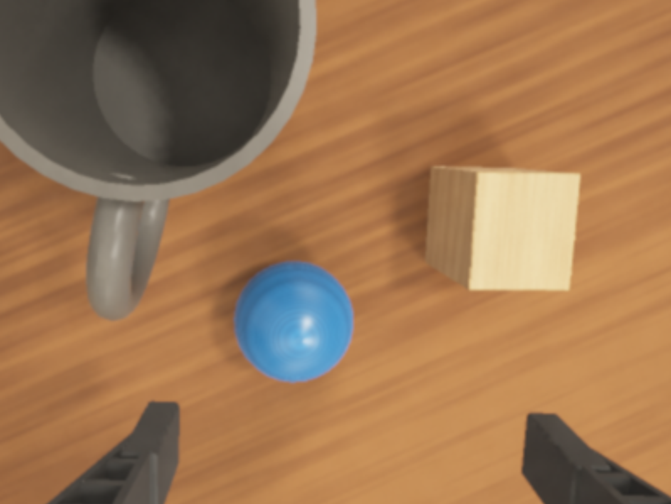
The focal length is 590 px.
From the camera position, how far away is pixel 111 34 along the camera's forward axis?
7.57 inches

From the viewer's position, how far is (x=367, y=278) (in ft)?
0.744

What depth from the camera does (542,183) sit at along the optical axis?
184 millimetres

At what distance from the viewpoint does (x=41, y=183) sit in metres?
0.201

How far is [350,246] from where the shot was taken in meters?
0.223

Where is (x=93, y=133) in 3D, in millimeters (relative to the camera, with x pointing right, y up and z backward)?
(-70, 35, -165)

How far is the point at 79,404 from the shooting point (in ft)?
0.713

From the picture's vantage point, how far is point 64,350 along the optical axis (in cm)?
21.3

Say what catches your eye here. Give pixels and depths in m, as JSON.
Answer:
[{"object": "ball", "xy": [293, 321], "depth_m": 0.183}, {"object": "mug", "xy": [128, 26], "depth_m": 0.193}, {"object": "block", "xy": [501, 227], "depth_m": 0.185}]

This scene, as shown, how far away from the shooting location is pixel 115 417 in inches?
8.68
